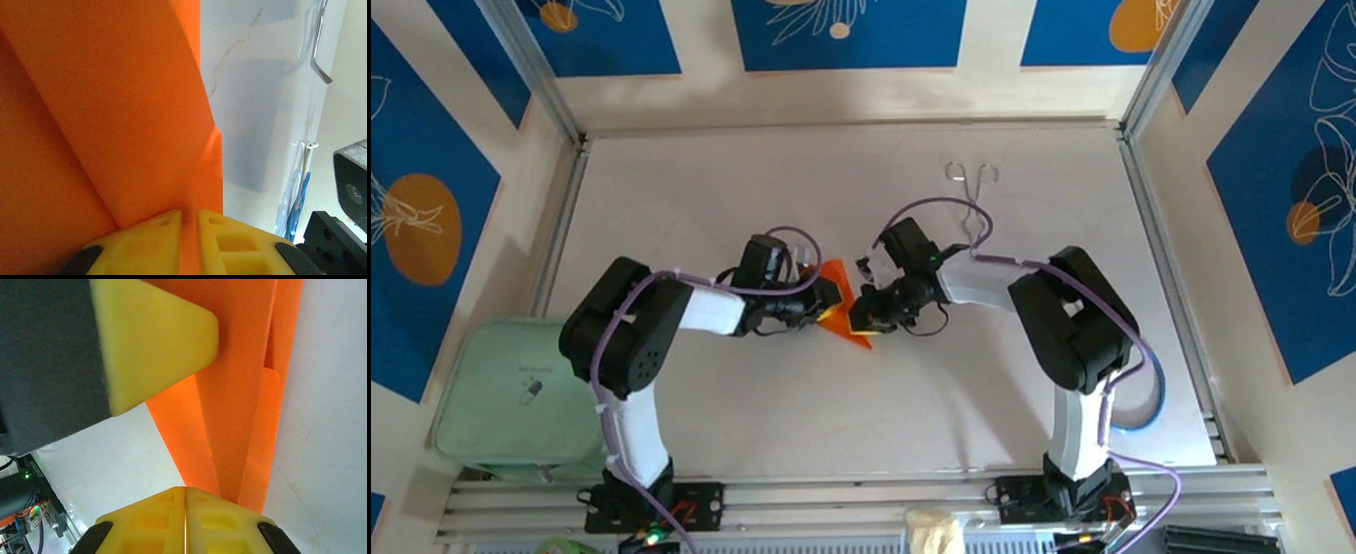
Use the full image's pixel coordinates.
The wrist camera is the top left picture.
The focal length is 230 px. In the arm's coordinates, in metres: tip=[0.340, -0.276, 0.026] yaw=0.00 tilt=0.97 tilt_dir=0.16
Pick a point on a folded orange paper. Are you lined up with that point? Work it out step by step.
Folded orange paper: pixel (114, 115)
Going straight down, the gripper lands at: (185, 219)
Gap right in the picture: about -0.026 m
Gap up in the picture: about 0.050 m
Picture right, in the arm's axes = (cos(yaw), sin(yaw)) = (cos(0.00), sin(0.00)) = (1.000, 0.000)
Picture up, in the arm's axes = (-sin(yaw), cos(yaw)) = (0.000, 1.000)
Move = gap right * picture right + gap up * picture up = -0.026 * (1.000, 0.000) + 0.050 * (0.000, 1.000) = (-0.026, 0.050) m
Target = tip + move = (0.340, -0.276) + (-0.026, 0.050) = (0.314, -0.226) m
Length of the move = sqrt((-0.026)^2 + 0.050^2) = 0.056 m
Lined up (within 0.02 m)? 0.056 >= 0.02, so no
